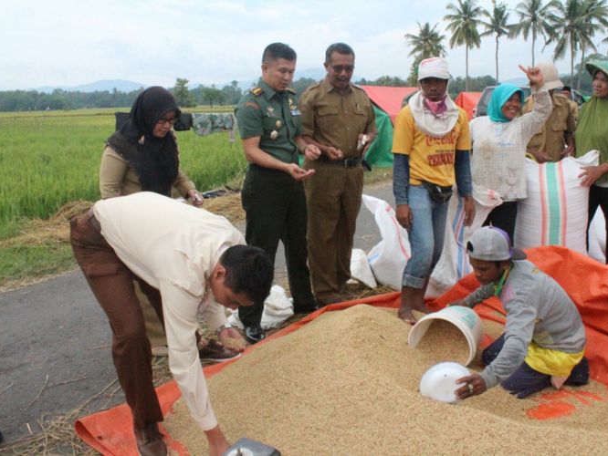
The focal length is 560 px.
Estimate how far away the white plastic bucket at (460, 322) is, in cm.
259.2
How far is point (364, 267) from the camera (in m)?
3.836
